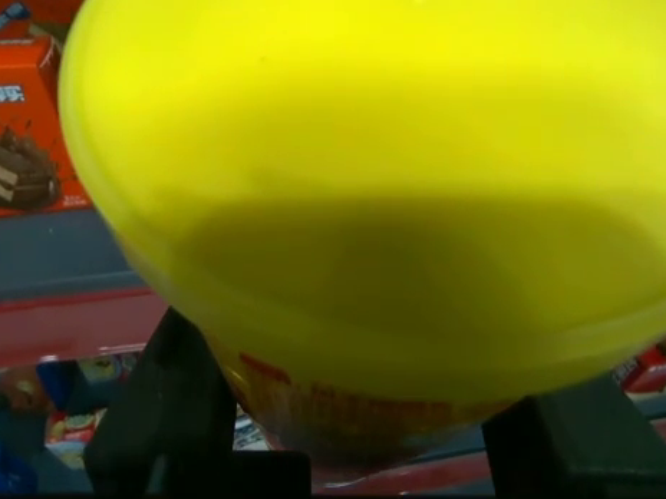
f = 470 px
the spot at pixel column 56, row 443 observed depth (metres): 0.484
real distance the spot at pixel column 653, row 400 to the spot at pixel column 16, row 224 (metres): 0.815
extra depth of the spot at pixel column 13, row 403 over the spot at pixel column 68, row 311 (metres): 0.285
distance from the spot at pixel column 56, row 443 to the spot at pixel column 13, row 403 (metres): 0.098
